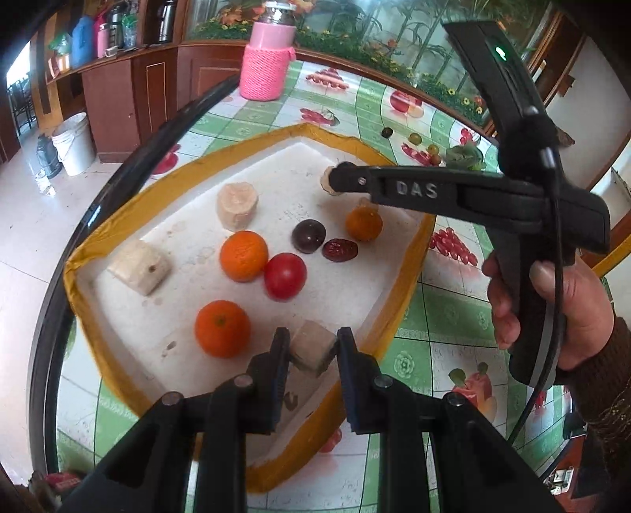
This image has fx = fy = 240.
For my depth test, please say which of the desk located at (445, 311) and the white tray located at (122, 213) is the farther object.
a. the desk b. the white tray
a
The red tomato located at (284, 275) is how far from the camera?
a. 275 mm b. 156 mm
b
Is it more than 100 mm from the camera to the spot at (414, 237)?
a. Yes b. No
a
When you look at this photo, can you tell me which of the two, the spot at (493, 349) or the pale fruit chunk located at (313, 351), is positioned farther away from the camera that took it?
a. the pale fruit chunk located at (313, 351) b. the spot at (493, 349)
b
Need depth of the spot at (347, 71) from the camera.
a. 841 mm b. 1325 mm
a
